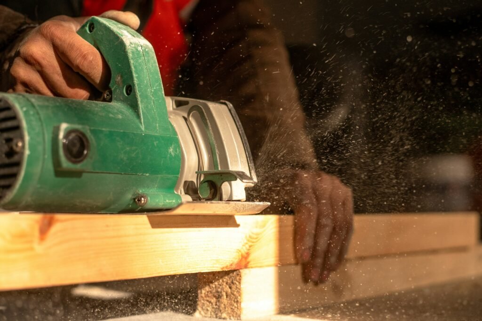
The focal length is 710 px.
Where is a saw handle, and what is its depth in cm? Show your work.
Pixel: (129, 69)
Opposite edges: (98, 17), (161, 126)
Span in the image = √((161 - 98)² + (126 - 17)²) = 126 px
True span ≈ 14.2 cm
Depth = focal length · true span / span in the image = 710 · 14.2 / 126 = 80.0 cm
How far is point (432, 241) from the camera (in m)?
1.093
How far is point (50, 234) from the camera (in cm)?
66.5
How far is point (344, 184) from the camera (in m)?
0.926
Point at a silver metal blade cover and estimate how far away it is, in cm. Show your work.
Pixel: (211, 151)
Opposite edges: (193, 99), (228, 199)
Span in the image = √((228 - 193)² + (199 - 99)²) = 106 px
True span ≈ 12.8 cm
Depth = focal length · true span / span in the image = 710 · 12.8 / 106 = 85.7 cm
